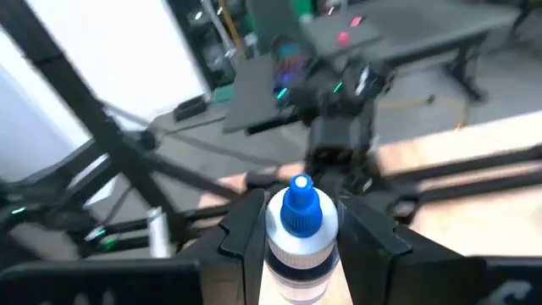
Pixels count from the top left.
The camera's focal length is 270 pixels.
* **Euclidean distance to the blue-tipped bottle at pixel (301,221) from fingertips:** 1.9cm
